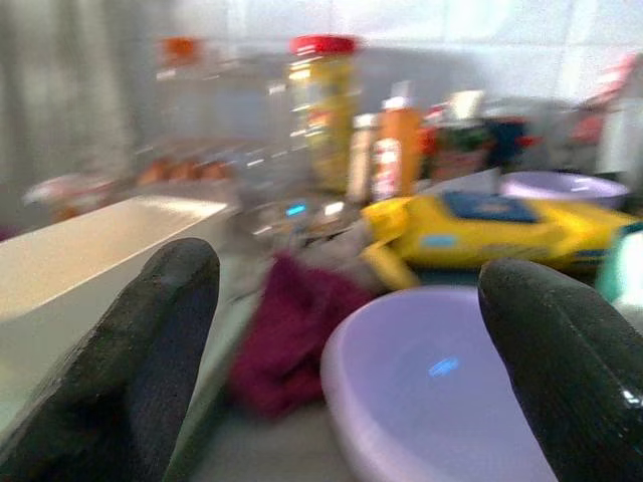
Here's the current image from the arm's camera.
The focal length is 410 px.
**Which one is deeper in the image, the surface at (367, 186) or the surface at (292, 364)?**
That would be the surface at (367, 186).

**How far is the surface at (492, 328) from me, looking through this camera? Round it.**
Looks like 9 cm.

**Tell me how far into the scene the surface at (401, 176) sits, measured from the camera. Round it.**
I'd estimate 54 cm.

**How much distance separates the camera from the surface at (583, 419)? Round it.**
Maybe 6 cm.

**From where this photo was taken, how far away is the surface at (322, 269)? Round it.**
I'd estimate 35 cm.

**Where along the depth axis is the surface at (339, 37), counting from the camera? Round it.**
Maybe 62 cm.

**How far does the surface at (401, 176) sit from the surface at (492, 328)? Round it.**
I get 46 cm.

